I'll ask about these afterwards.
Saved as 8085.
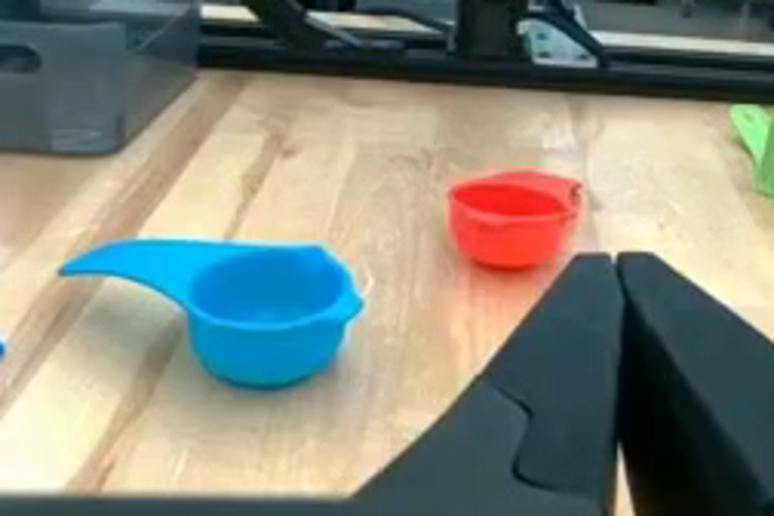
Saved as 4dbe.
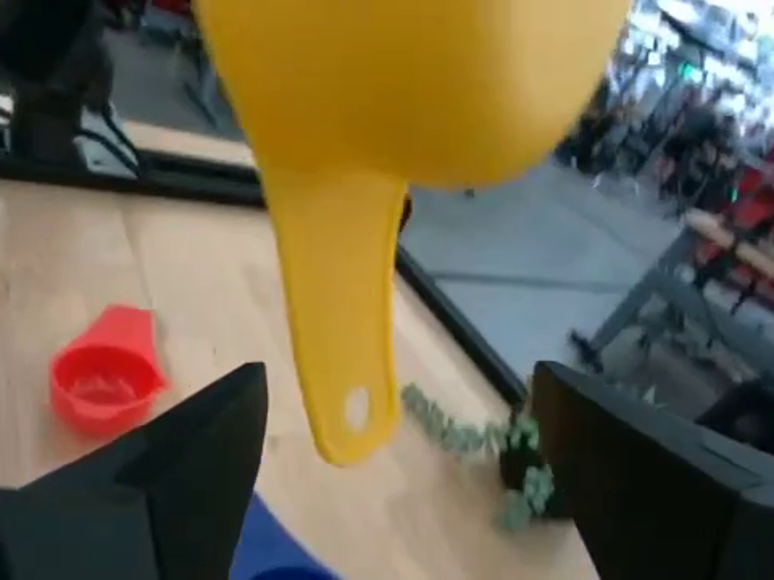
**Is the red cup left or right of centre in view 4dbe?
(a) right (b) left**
(b)

